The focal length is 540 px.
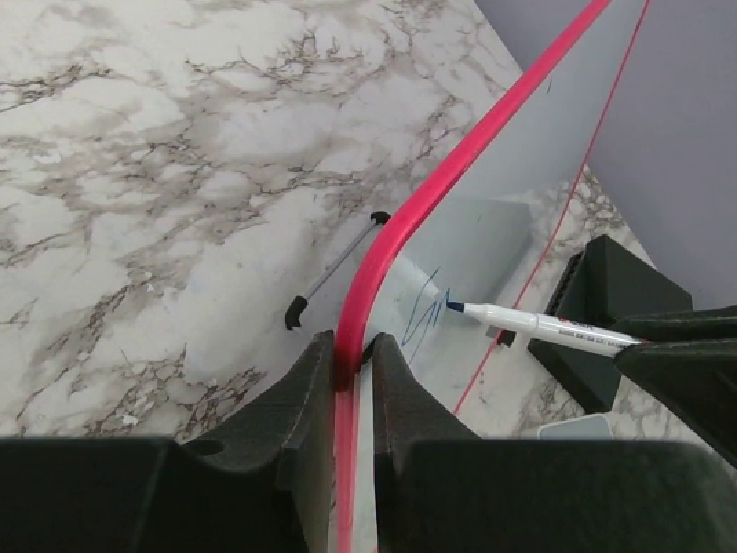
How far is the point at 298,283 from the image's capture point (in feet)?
1.36

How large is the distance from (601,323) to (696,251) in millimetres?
273

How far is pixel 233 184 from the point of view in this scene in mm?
419

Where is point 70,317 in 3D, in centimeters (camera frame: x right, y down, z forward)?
(-17.8, 2.5, 32.4)

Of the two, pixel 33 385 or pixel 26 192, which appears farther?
pixel 26 192

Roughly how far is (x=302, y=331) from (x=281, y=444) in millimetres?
328

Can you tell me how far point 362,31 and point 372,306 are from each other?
52.4cm

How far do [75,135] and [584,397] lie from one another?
489 mm

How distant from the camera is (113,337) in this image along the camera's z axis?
33.3 centimetres

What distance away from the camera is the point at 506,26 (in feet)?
2.46

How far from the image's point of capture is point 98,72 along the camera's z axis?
1.298 feet

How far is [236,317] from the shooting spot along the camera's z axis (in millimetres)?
379

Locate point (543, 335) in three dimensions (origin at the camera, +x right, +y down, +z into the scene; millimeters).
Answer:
(68, 23, 209)

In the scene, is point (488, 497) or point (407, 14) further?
point (407, 14)

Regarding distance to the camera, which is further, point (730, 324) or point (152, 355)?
point (152, 355)

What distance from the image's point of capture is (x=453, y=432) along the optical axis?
0.08 meters

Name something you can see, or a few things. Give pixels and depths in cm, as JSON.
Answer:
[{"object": "marker", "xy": [542, 328], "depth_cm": 20.7}, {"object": "black stand", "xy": [610, 305], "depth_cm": 53.7}]

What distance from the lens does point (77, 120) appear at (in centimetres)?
37.3
